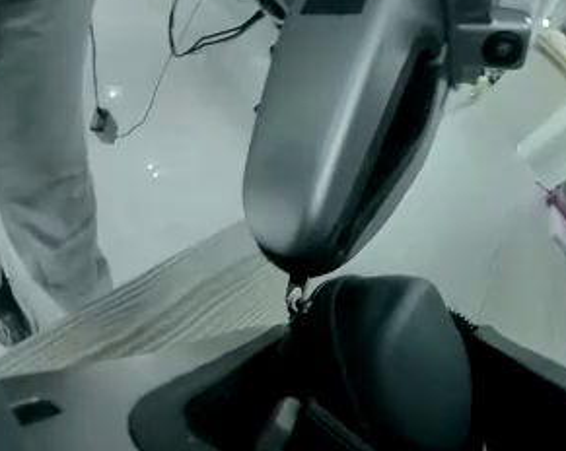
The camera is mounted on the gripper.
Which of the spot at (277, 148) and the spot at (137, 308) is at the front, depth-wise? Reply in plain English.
The spot at (277, 148) is nearer.
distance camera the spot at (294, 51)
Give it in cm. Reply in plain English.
It's 6.9 cm away.
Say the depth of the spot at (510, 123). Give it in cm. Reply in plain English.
It's roughly 95.8 cm from the lens.
